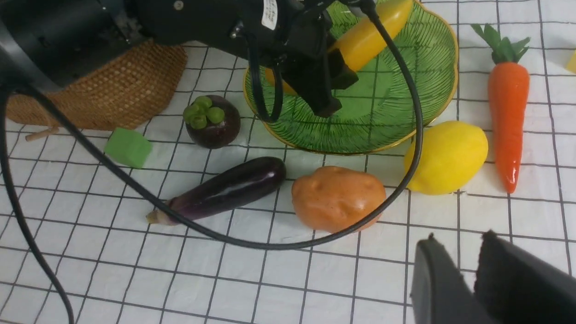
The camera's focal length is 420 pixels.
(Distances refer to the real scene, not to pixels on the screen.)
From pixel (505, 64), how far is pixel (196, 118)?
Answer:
34.4 centimetres
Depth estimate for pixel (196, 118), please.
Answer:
47.3 centimetres
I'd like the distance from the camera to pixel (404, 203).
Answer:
44.0 centimetres
